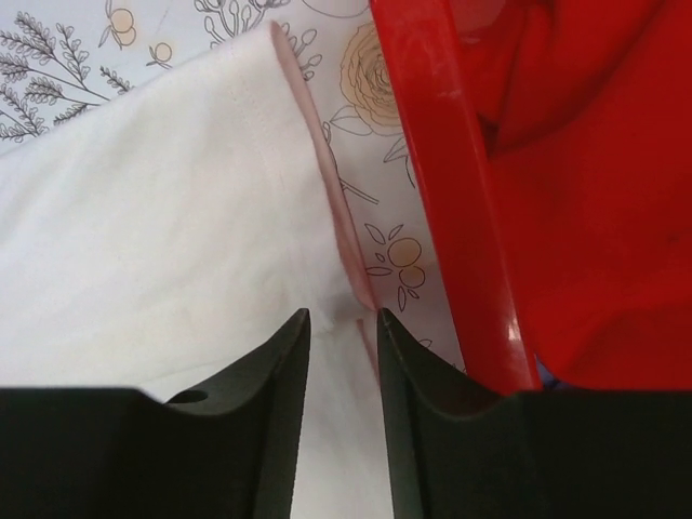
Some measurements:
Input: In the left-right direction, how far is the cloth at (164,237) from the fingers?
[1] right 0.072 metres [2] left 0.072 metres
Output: [2]
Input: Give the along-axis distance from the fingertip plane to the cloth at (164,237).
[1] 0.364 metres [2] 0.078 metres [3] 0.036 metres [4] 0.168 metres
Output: [3]
